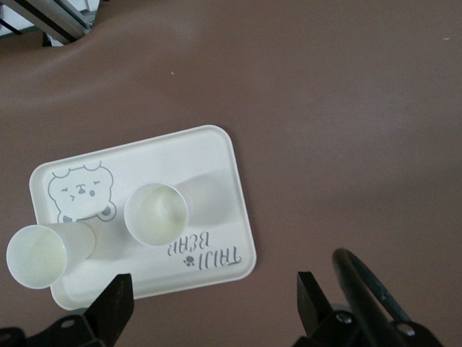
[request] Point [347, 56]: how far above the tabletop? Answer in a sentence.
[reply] Relative to the tabletop, the height of point [347, 56] is 0.0 centimeters.
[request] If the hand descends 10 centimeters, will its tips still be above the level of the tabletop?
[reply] yes
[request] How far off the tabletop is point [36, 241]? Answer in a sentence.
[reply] Measured up from the tabletop, point [36, 241] is at 5.6 centimeters.
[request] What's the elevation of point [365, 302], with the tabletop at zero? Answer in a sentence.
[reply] Measured up from the tabletop, point [365, 302] is at 29.9 centimeters.
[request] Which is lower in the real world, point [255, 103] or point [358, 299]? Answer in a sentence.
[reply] Of point [255, 103] and point [358, 299], point [255, 103] is lower.
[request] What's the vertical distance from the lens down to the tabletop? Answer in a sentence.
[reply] The lens's height over the tabletop is 40.1 centimeters.
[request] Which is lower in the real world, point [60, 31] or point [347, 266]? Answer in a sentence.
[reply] The one that's lower is point [60, 31].
